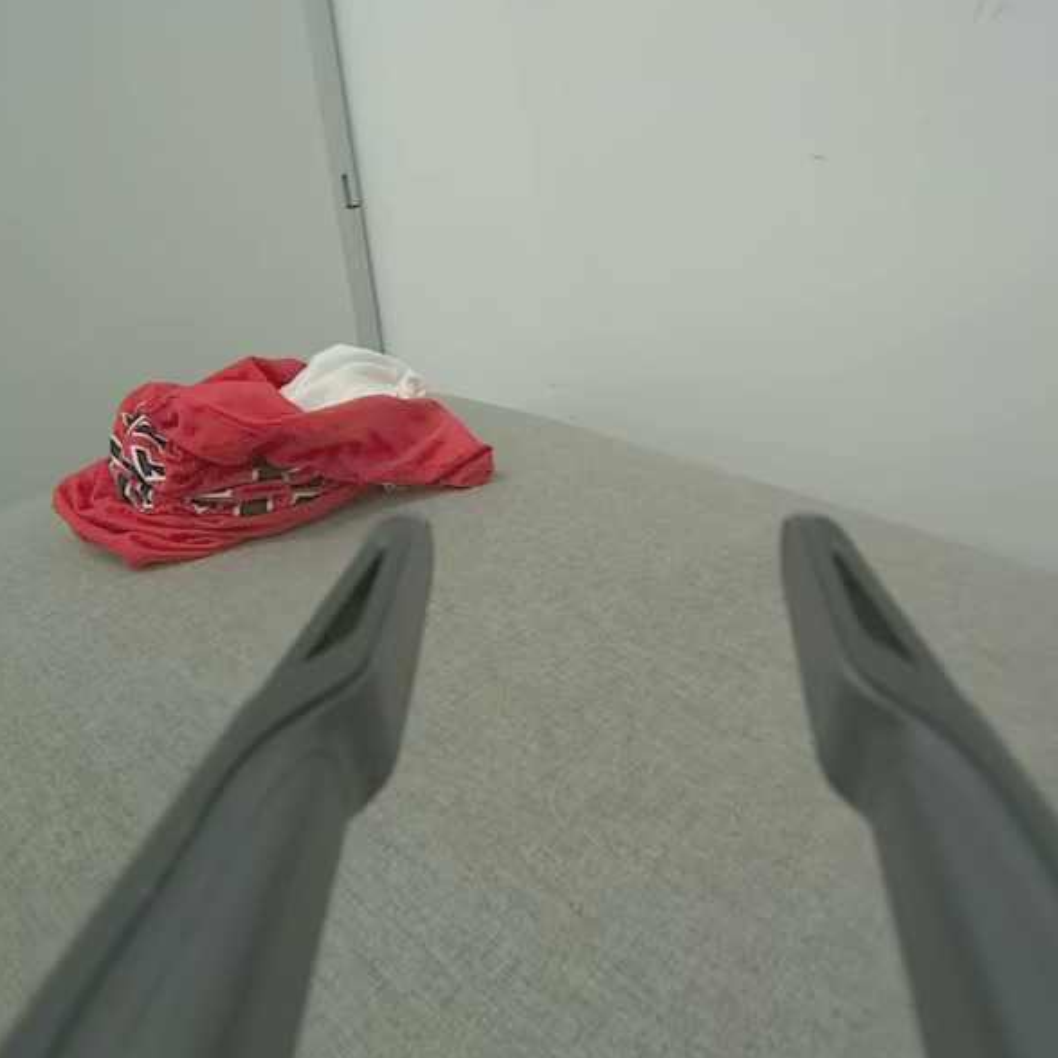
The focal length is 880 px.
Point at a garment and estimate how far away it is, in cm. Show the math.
Pixel: (233, 465)
Endpoints: (53, 501), (438, 401)
Apparent span = sqrt((438 - 53)**2 + (501 - 401)**2) = 398 px
True span ~ 20.3 cm
Distance from the camera = focal length * true span / apparent span = 880 * 20.3 / 398 = 44.9 cm
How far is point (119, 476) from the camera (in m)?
0.443
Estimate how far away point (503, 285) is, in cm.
86.2
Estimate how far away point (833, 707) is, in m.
0.084
